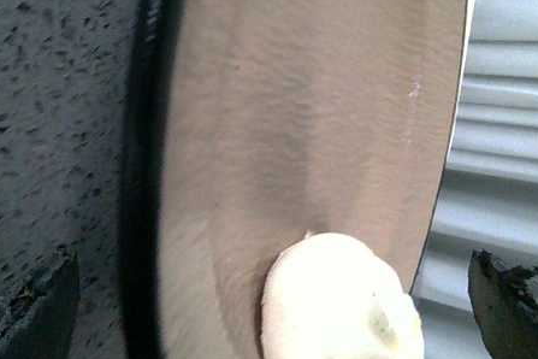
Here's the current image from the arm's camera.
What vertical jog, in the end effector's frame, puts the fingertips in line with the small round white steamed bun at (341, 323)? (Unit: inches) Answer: Down by 1.1 in.
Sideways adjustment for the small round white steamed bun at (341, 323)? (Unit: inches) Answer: Right by 0.9 in.
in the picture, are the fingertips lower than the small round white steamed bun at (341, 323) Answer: No.
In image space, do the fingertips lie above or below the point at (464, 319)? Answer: Above.
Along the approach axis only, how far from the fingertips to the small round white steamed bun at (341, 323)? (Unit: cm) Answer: 1.0 cm.
